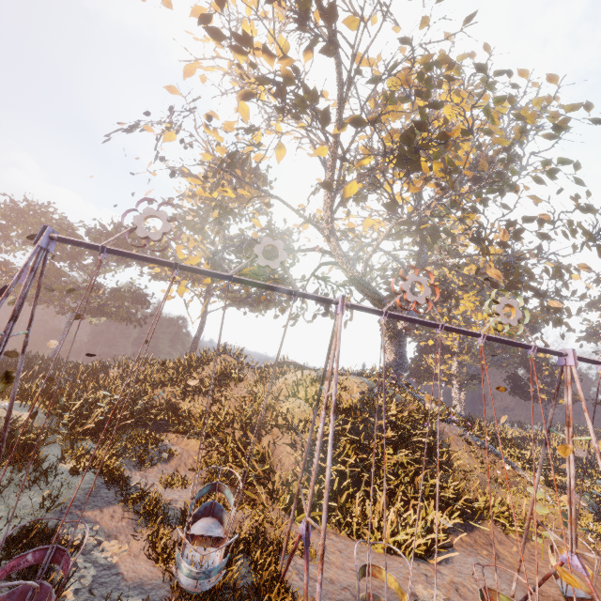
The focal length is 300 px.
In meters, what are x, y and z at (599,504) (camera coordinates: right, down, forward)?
(17.20, 11.75, 17.28)

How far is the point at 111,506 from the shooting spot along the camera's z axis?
811 cm

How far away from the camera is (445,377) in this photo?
148 feet

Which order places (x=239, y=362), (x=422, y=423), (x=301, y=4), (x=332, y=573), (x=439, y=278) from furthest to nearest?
(x=439, y=278) > (x=239, y=362) > (x=422, y=423) > (x=301, y=4) > (x=332, y=573)

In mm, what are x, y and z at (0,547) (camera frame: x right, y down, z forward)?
(-4473, 3689, 4480)

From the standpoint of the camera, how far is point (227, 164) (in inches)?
581

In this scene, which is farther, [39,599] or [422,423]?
[422,423]

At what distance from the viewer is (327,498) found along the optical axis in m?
4.93

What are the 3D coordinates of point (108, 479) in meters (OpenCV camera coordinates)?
(-5.71, 5.32, 8.94)

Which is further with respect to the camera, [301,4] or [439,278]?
[439,278]

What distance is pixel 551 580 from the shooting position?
9500mm

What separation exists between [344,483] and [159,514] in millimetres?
5872

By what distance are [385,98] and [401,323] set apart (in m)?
15.4

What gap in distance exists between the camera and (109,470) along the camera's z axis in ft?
30.6

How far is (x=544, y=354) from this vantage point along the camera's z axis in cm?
4316

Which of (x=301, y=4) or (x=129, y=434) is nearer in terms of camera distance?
(x=301, y=4)

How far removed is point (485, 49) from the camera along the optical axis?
1727 cm

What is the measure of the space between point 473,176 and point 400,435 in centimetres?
2785

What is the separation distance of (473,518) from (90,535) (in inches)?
487

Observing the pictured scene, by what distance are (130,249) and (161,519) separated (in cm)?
3510

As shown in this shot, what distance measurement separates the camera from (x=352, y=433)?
12.6m

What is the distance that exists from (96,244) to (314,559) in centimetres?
905

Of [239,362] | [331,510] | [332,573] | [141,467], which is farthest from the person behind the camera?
[239,362]
